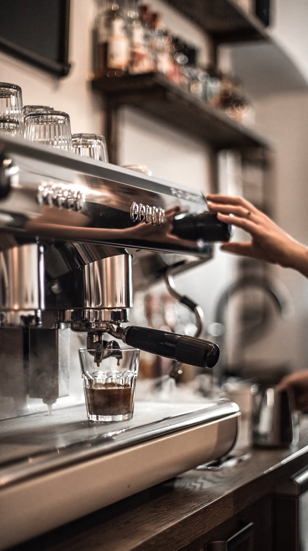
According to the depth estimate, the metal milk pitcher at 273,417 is 55.6 inches from the camera.
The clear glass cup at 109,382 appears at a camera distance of 43.4 inches.
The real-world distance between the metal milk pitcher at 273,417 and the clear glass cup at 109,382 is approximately 16.0 inches.
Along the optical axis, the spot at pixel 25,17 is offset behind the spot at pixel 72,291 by 12.5 inches.
